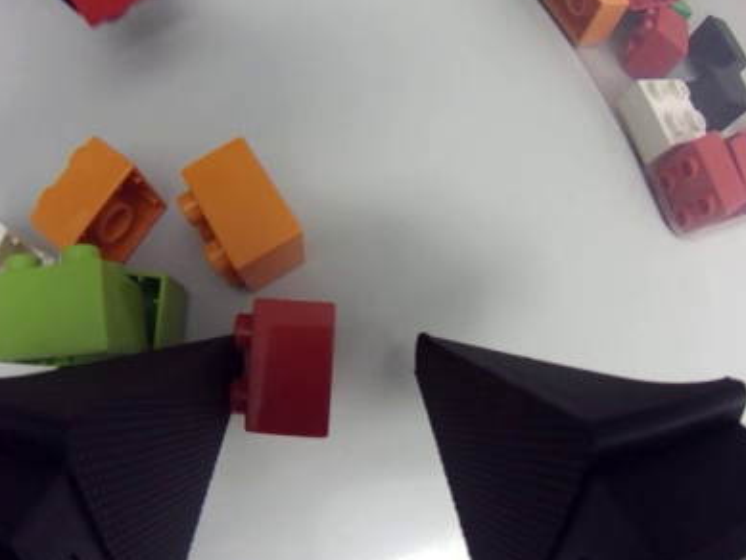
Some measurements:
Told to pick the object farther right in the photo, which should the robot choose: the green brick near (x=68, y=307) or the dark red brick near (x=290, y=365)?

the dark red brick

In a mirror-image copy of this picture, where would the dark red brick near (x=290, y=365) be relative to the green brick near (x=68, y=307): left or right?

left

